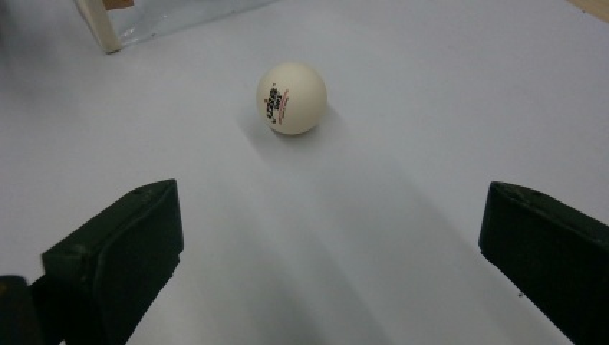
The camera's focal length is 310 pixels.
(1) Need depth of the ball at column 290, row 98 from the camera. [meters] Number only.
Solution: 0.159
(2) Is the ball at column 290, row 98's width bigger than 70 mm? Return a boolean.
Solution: False
